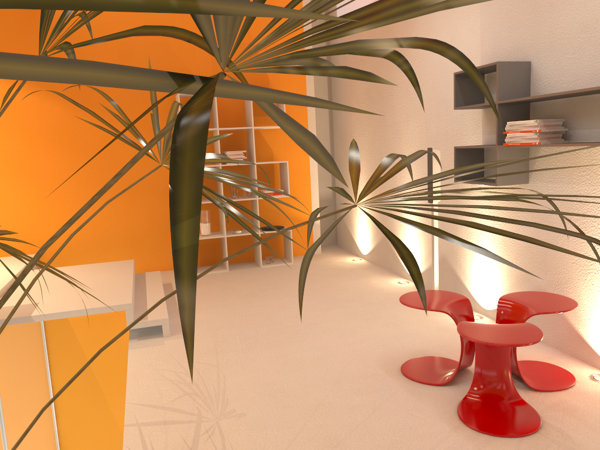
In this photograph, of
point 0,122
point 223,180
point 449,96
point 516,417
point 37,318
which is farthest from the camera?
point 0,122

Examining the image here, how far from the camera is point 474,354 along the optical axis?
3033mm

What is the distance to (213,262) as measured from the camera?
20.6 feet

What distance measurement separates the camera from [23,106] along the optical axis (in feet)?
18.0

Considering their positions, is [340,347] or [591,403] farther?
[340,347]

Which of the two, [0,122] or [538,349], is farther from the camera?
[0,122]

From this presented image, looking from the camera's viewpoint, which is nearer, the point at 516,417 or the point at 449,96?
the point at 516,417

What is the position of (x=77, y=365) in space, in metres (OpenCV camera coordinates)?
(-2.56, 1.61, 5.97)

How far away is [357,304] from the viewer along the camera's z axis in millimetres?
4498

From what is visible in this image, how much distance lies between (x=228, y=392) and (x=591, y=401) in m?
1.94

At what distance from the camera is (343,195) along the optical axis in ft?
3.95

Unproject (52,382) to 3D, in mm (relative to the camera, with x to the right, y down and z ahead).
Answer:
(-2821, 1799, 5921)

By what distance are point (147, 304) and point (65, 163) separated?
7.61ft

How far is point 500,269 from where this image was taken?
3.83 meters

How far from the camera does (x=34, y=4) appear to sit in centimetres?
32

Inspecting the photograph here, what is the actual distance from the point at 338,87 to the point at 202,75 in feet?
5.58

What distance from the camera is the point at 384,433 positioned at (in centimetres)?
249

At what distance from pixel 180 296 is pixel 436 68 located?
178 inches

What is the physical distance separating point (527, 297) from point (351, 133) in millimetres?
3647

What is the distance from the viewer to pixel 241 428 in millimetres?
2594

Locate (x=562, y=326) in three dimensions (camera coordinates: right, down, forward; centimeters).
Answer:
(166, 64, 330)

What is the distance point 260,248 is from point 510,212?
10.1ft

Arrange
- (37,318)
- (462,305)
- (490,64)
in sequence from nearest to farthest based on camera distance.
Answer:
(462,305) → (490,64) → (37,318)
